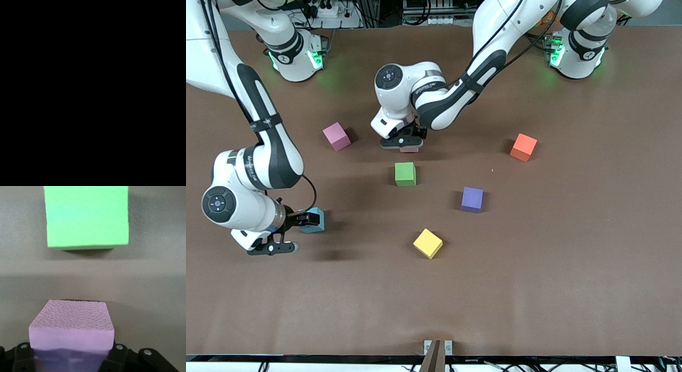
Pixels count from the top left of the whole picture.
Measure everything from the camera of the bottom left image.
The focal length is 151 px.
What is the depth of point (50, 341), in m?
0.103
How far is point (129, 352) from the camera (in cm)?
11.3
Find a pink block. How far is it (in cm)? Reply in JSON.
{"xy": [72, 327], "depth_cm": 10.4}
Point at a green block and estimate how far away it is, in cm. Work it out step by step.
Location: (87, 217)
Endpoints: (46, 218), (128, 218)
Size in the image = 128 - 46 = 82 px
True size ≈ 5.7 cm
Depth = focal length * true size / size in the image = 151 * 5.7 / 82 = 10.5 cm
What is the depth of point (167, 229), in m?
0.156
